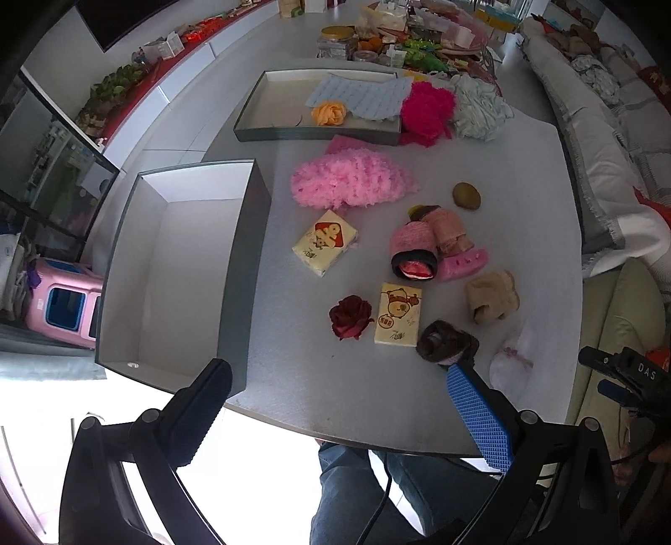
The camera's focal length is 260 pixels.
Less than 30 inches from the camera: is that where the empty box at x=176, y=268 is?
Yes.
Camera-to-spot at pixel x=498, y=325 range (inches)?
13.6 inches.
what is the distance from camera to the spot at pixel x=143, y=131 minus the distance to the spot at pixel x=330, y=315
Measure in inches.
28.3 inches.
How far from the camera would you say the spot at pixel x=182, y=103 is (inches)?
46.3 inches.
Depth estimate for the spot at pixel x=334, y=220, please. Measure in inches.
13.9 inches.
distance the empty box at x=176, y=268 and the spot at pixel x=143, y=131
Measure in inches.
59.1 inches.
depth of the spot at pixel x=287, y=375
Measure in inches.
13.2 inches.
